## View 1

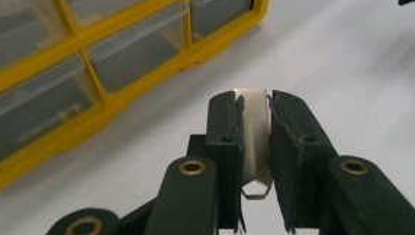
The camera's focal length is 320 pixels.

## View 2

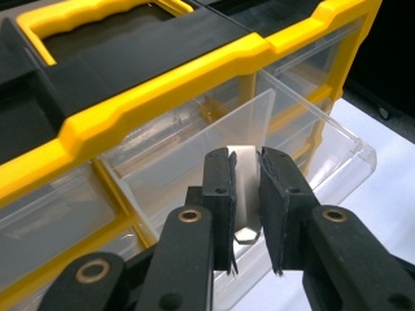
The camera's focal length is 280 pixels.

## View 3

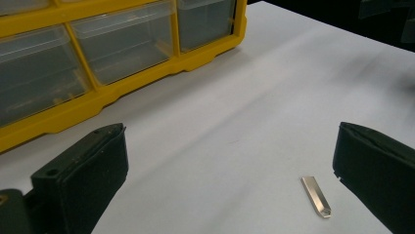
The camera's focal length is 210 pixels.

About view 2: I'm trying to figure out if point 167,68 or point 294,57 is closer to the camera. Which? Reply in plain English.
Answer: Of point 294,57 and point 167,68, the one nearer the lens is point 167,68.
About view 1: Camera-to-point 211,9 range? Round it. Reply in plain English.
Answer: From where the picture was taken, point 211,9 is about 38 cm away.
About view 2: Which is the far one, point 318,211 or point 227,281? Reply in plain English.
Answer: Looking at point 318,211 and point 227,281, the one further back is point 227,281.
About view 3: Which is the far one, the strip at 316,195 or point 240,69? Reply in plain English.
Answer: Between point 240,69 and the strip at 316,195, the one that lies farther from the camera is point 240,69.
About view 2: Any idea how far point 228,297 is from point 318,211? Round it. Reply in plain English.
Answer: Point 228,297 and point 318,211 are 7 cm apart.
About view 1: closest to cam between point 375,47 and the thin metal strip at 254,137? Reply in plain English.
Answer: The nearer to the camera, of point 375,47 and the thin metal strip at 254,137, is the thin metal strip at 254,137.
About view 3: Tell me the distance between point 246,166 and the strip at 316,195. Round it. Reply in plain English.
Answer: Going straight from point 246,166 to the strip at 316,195 covers 7 cm.
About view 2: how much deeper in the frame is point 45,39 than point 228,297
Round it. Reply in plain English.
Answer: The extra depth of point 45,39 over point 228,297 is 10 cm.
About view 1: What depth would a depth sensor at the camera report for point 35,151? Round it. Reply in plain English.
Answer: The photo places point 35,151 at a depth of 31 cm.
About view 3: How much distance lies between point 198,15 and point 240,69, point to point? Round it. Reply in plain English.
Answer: Taking depth into account, point 198,15 and point 240,69 are 10 cm apart.
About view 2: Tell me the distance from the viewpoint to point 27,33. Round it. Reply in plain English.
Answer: Point 27,33 sits 20 cm from the camera.
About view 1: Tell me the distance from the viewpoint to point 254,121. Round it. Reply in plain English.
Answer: Along the camera's viewing axis, point 254,121 is 10 cm out.
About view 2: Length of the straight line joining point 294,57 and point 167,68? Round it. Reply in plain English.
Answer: Point 294,57 and point 167,68 sit about 10 cm from each other.
